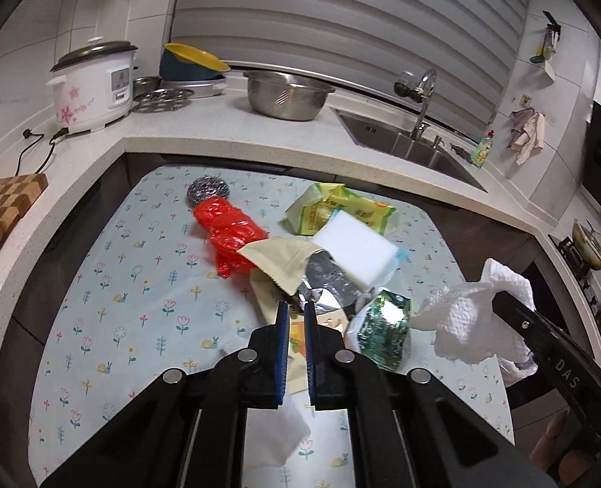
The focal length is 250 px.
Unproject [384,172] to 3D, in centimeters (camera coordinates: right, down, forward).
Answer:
(19.6, -16.7, 53.0)

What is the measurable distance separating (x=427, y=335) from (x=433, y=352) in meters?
0.029

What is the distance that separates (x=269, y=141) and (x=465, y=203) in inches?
22.77

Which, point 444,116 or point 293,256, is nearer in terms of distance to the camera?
point 293,256

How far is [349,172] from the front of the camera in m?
0.525

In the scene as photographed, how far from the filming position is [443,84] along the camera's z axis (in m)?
0.863

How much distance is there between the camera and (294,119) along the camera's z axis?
62.3 cm

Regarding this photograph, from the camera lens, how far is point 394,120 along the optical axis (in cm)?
96.6

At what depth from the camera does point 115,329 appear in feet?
0.718

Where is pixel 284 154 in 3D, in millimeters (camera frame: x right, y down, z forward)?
(-32, -187, 487)

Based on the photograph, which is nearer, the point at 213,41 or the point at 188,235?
the point at 188,235

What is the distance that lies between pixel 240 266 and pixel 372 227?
0.225 m

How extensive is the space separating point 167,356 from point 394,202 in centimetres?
56.1

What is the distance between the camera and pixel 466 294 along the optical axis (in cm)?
16.0

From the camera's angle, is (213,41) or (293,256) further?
(213,41)

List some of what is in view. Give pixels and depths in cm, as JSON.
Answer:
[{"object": "steel scourer", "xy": [208, 189], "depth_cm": 39.4}, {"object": "red plastic bag", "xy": [228, 233], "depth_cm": 29.1}, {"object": "white sponge block", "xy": [355, 248], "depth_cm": 30.7}, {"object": "yellow-green packet", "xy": [316, 213], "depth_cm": 38.7}, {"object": "green packet", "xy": [383, 328], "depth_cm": 26.7}, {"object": "metal colander", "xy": [288, 93], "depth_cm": 55.7}]

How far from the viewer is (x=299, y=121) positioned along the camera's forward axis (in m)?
0.640

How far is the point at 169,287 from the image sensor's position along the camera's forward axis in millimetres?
282
